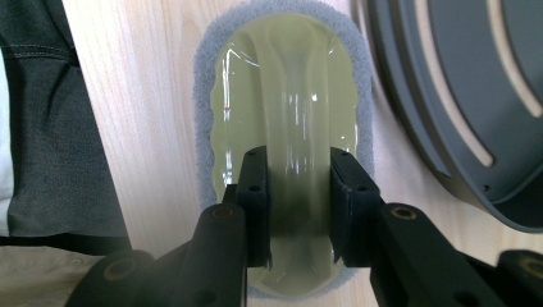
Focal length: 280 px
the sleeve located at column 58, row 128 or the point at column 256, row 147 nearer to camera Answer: the point at column 256, row 147
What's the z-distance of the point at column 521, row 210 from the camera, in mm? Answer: 158 millimeters
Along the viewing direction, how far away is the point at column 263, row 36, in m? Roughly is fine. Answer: 0.09 meters
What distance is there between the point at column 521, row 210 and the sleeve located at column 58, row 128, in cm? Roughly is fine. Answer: 35 centimeters
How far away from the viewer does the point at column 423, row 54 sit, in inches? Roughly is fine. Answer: 7 inches
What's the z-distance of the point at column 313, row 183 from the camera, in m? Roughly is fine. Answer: 0.09 meters
